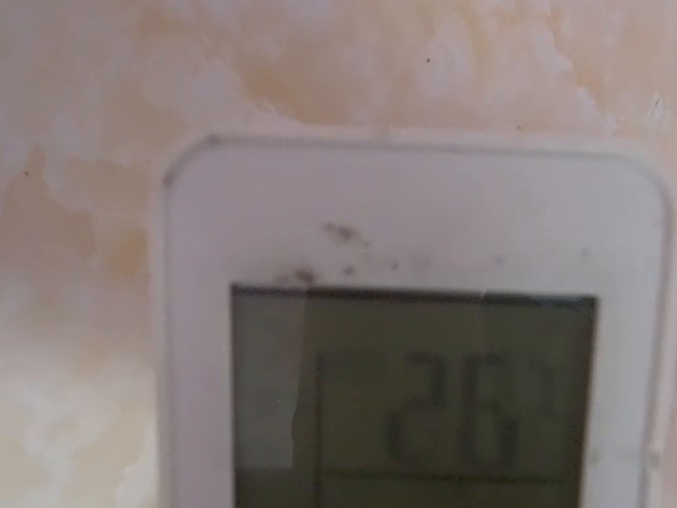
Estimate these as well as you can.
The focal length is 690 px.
Guess how far the white remote control seen at (407, 494) is from the lens.
(a) 69 mm (b) 137 mm

(a) 69 mm

Compute the depth of the spot at (288, 379) in camera coordinates.
(a) 128 mm (b) 71 mm

(b) 71 mm

How far does the camera sit from the spot at (505, 304)?
(a) 110 mm (b) 42 mm (c) 68 mm

(c) 68 mm

how far is it the spot at (511, 339) to the white remote control seen at (407, 494)
Use mm.

19 mm

Tell me the distance from the viewpoint to the spot at (568, 159).
(a) 130 mm (b) 251 mm (c) 484 mm (d) 68 mm

(d) 68 mm

Estimate the distance that separates the spot at (505, 304) and the spot at (519, 351). Use mm.

5 mm

